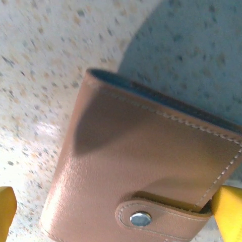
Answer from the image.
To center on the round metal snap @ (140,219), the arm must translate right.
